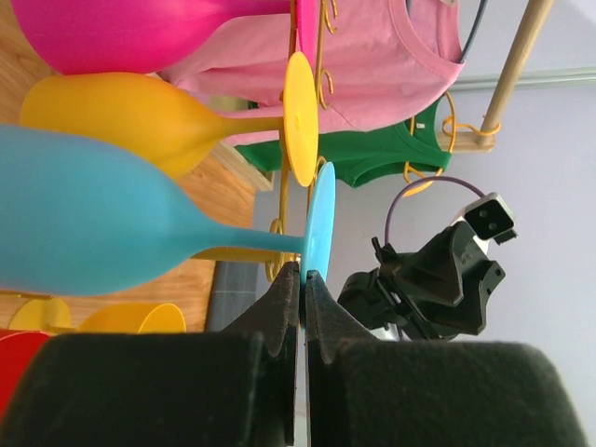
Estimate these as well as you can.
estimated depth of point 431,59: 0.441 m
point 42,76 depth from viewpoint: 0.409 m
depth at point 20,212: 0.117 m
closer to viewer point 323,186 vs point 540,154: point 323,186
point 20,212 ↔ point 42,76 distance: 0.394 m
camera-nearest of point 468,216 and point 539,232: point 468,216
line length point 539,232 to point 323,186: 0.844 m
